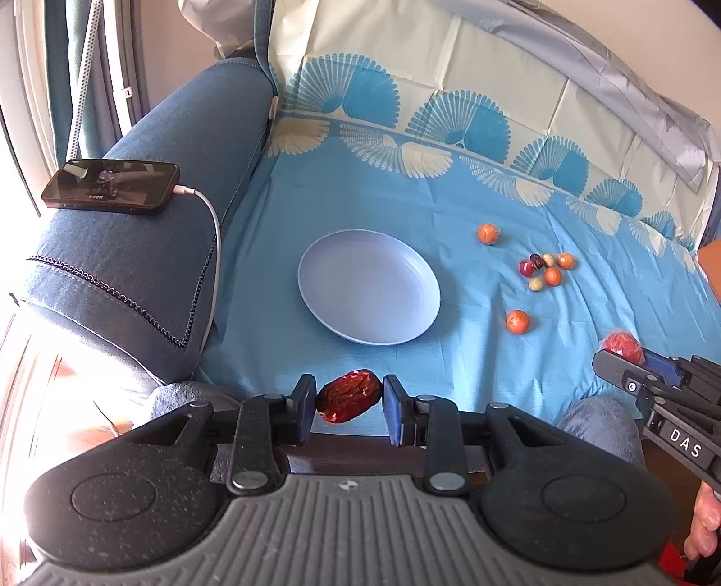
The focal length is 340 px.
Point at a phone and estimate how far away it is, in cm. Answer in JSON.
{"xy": [86, 184], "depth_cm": 25.6}
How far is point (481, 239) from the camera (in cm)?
56.7
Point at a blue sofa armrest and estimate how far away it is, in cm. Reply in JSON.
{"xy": [124, 283], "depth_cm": 24.1}
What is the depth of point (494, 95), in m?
0.620
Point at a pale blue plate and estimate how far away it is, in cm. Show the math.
Pixel: (366, 286)
Opposite edges: (303, 255), (434, 320)
Apparent span = sqrt((434 - 303)^2 + (320 - 255)^2) = 146 px
True span: about 19.3 cm
Distance = focal length * true span / apparent span = 340 * 19.3 / 146 = 44.9 cm
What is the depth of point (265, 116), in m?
0.587
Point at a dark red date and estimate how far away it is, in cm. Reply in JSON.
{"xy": [346, 397], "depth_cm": 13.7}
